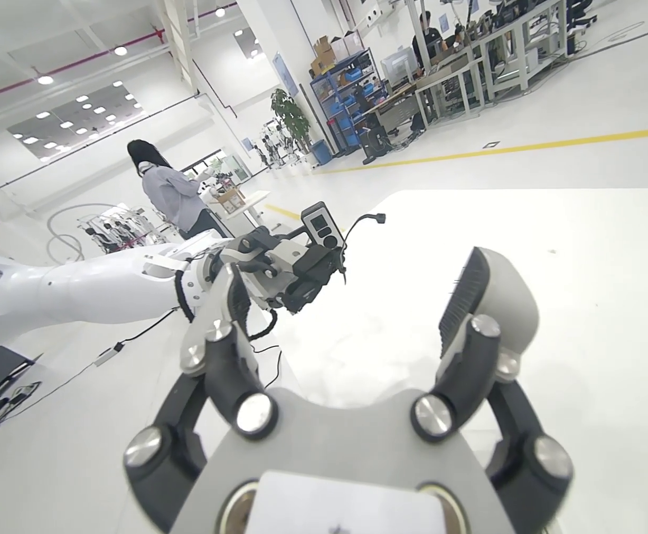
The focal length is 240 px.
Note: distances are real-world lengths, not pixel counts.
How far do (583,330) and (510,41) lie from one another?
4.605m

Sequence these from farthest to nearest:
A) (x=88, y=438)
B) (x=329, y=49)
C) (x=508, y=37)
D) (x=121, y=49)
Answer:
(x=121, y=49) → (x=329, y=49) → (x=508, y=37) → (x=88, y=438)

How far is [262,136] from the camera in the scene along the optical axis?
581.2 cm

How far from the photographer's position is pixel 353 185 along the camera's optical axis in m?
3.322

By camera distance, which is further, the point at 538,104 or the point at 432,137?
the point at 432,137

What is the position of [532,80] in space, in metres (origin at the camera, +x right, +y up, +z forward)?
(2.913, 2.614, 2.796)

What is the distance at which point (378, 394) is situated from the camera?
324 millimetres

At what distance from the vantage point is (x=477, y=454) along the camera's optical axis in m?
0.231

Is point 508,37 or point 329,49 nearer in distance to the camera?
point 508,37

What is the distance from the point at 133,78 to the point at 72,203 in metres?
2.880

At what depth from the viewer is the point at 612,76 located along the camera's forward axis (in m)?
1.847

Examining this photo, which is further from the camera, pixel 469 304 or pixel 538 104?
pixel 538 104

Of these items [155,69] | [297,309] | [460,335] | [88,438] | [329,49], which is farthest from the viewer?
[155,69]

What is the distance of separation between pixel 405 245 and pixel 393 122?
4033 mm

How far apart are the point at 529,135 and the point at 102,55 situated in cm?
742.0

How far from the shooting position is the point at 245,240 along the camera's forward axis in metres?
0.206

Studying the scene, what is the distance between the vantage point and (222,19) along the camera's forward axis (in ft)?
16.360

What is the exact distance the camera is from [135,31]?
4.674 metres

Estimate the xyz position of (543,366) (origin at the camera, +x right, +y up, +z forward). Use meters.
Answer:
(0.242, -0.108, 0.244)

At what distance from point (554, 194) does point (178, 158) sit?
702.6 cm

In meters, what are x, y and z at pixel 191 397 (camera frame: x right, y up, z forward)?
(-0.038, -0.038, 0.077)

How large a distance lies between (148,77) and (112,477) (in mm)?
6965

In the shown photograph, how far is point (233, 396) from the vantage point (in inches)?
2.61
